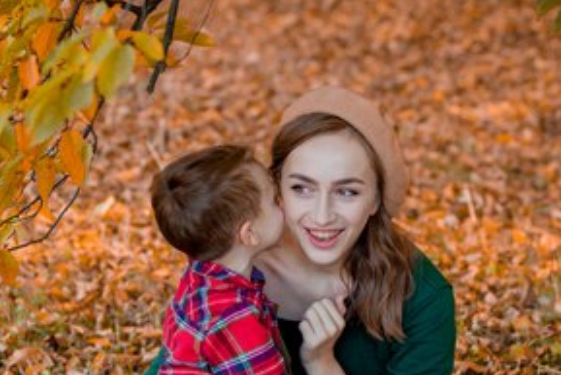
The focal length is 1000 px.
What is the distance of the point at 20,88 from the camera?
8.51 ft

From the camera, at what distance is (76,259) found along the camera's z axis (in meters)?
5.62

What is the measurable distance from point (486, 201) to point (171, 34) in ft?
13.2

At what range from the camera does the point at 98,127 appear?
797 centimetres

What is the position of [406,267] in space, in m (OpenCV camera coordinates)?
(0.42, 0.27, 3.40)

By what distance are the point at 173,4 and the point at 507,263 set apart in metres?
3.21

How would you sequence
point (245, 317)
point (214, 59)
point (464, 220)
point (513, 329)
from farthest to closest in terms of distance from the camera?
1. point (214, 59)
2. point (464, 220)
3. point (513, 329)
4. point (245, 317)

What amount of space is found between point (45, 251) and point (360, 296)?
287cm

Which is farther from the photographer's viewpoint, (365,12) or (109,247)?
(365,12)

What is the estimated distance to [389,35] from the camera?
32.9 feet

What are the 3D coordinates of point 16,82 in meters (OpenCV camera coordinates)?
(-0.69, -0.27, 2.60)

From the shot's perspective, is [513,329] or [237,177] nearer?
[237,177]

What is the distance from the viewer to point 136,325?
16.3ft

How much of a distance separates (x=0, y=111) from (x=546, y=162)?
5744mm

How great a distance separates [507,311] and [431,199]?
165 cm

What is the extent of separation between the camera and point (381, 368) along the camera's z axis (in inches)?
137

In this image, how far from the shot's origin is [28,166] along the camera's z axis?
2.75 metres

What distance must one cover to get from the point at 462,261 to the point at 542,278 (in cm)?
48

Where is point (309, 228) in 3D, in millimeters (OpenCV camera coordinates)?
(94, 134, 3280)

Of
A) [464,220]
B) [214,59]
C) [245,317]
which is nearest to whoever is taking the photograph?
[245,317]

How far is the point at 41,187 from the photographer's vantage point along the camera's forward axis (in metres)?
2.70

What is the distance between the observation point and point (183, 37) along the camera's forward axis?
3.01 m

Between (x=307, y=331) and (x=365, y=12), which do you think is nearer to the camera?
(x=307, y=331)
